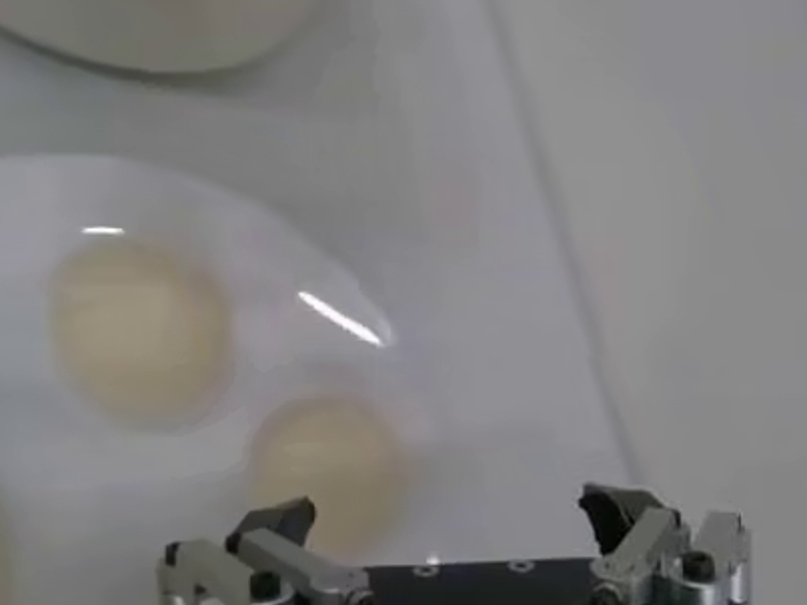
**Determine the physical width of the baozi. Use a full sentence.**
The breadth of the baozi is about 0.090 metres.

